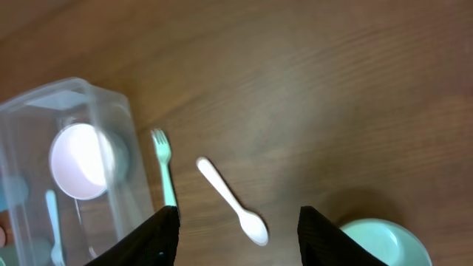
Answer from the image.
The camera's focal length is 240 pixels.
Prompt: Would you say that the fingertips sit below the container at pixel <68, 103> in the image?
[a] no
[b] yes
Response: [b]

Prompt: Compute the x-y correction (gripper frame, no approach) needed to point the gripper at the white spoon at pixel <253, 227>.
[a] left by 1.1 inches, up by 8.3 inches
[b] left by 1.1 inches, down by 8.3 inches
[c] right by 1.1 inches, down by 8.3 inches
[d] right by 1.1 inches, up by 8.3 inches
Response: [c]

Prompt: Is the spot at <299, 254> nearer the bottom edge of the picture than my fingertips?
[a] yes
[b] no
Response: [a]

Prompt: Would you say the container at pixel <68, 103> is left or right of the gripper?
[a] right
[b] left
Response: [b]

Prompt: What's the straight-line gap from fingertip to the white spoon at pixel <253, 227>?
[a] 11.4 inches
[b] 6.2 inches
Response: [a]

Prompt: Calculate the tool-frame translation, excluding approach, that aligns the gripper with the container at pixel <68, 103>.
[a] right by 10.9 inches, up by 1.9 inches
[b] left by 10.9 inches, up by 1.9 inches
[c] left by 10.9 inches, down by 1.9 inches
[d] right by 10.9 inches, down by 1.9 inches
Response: [c]

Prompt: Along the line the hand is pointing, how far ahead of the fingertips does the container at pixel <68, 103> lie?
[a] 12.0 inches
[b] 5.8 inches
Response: [a]

